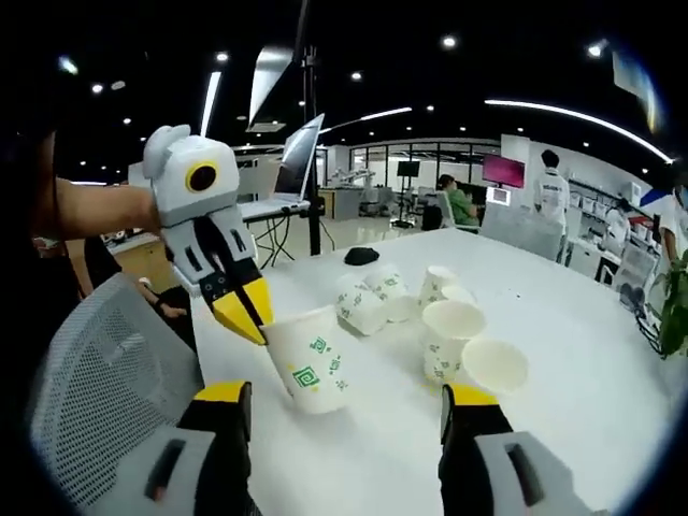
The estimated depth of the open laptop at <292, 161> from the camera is 25 in.
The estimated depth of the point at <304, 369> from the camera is 6 in.
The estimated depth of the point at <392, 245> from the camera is 30 in.
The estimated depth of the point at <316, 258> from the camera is 25 in.
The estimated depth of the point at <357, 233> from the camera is 154 in.
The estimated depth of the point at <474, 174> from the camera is 171 in.
